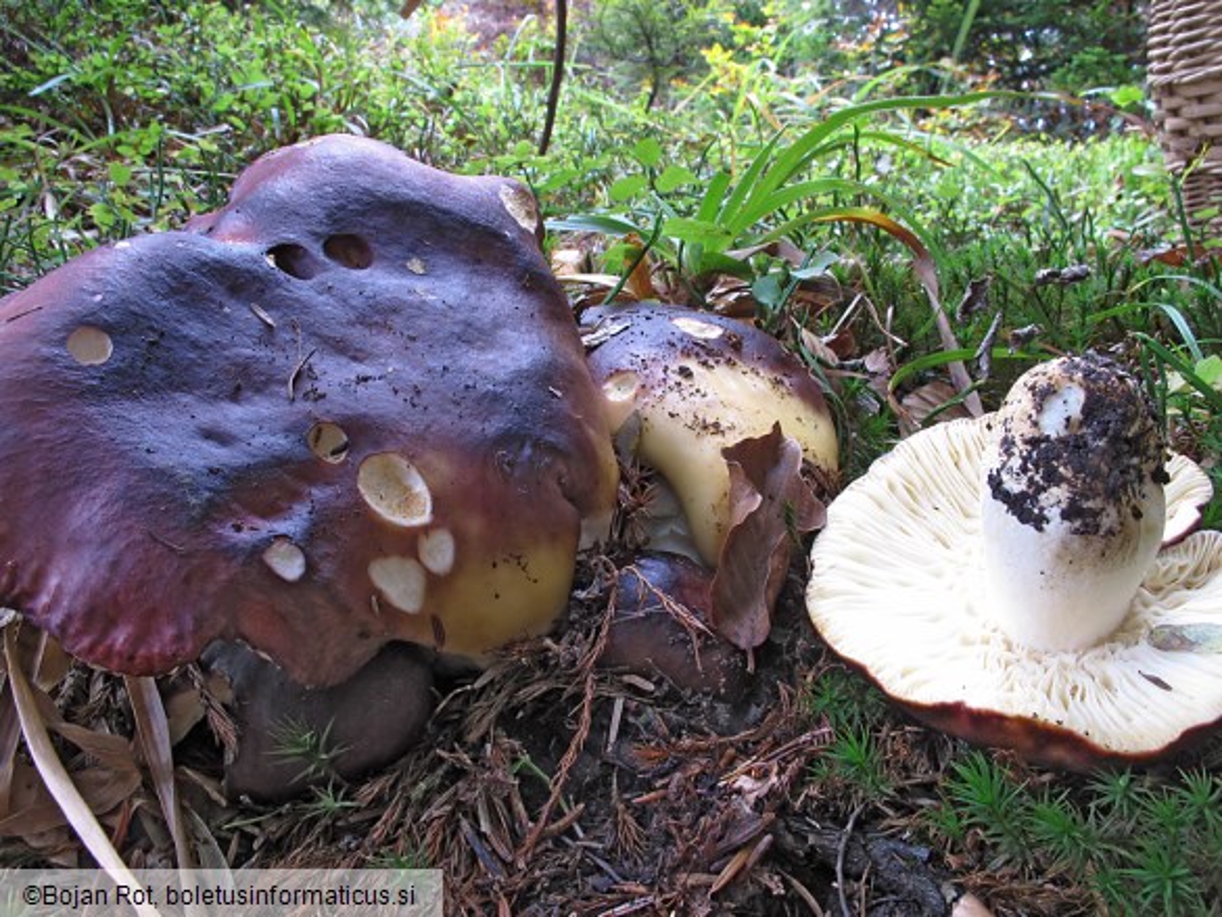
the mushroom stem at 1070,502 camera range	29.5 centimeters
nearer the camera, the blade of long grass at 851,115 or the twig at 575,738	the twig
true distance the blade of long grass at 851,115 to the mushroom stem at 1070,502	17.6 centimeters
